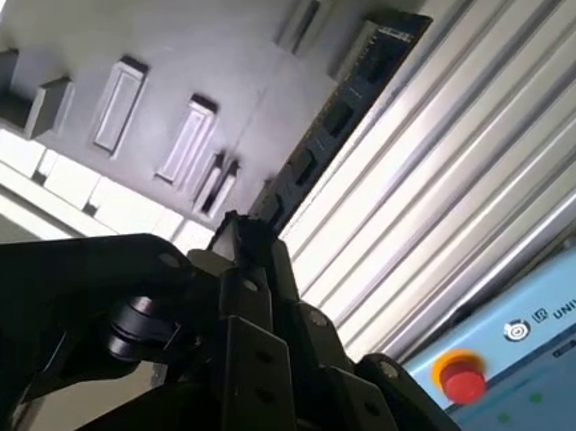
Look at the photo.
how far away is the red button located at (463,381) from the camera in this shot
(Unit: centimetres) Roughly 35.5 centimetres.
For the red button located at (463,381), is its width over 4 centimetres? no
